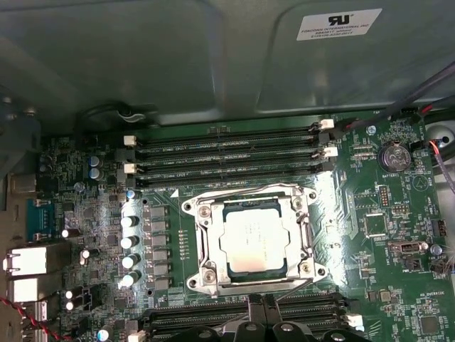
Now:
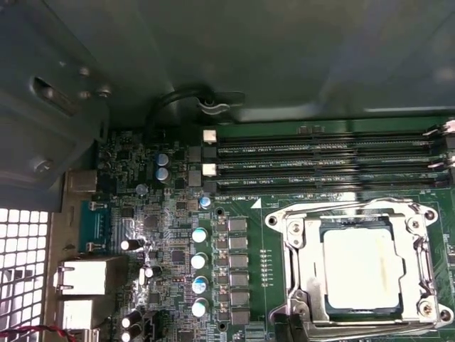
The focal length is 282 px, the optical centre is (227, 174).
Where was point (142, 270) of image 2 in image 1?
[81, 252]
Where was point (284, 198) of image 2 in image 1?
[196, 188]
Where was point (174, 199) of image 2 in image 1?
[107, 193]
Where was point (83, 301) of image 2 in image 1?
[29, 279]
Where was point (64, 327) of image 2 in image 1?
[15, 301]
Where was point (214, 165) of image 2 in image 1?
[133, 165]
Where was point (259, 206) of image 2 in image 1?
[176, 195]
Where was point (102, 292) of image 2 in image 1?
[44, 271]
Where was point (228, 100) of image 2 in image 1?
[144, 109]
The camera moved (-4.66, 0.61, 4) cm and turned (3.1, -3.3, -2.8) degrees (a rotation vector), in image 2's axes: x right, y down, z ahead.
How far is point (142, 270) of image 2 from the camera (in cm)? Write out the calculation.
In image 1: (81, 252)
Lens distortion: small
With the camera's turn undone = (81, 252) rotated by (-3.1, 3.3, 2.8) degrees = (95, 259)
Disparity in x = 95 - 142 = -47 px
Pixels from centre = 95 - 227 = -132 px
Depth = (focal length × move right - pixels from centre × move ahead) / disparity = (282 × (-4.66) - (-132) × 4) / (-47) = (-1314.12 - (-528)) / (-47) = -786.12 / (-47) = 16.7 cm
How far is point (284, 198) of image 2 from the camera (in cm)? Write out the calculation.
In image 1: (196, 188)
Lens distortion: small
With the camera's turn undone = (196, 188) rotated by (-3.1, 3.3, 2.8) degrees = (211, 202)
Disparity in x = 211 - 284 = -73 px
Pixels from centre = 211 - 227 = -16 px
Depth = (focal length × move right - pixels from centre × move ahead) / disparity = (282 × (-4.66) - (-16) × 4) / (-73) = (-1314.12 - (-64)) / (-73) = -1250.12 / (-73) = 17.1 cm
